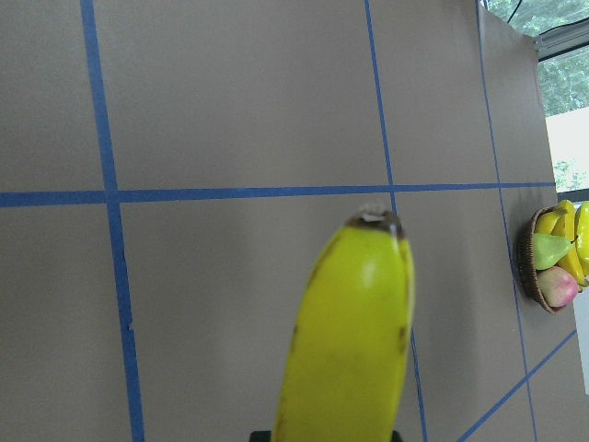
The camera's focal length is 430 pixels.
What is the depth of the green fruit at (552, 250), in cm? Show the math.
Actual size ≈ 6.2 cm
Opposite edges: (552, 235), (552, 265)
Size in the image = 265 - 235 = 30 px
Depth = focal length * actual size / size in the image = 430 * 6.2 / 30 = 88.9 cm
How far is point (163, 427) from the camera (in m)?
0.34
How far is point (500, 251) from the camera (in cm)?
84.9
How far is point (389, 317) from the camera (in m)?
0.13
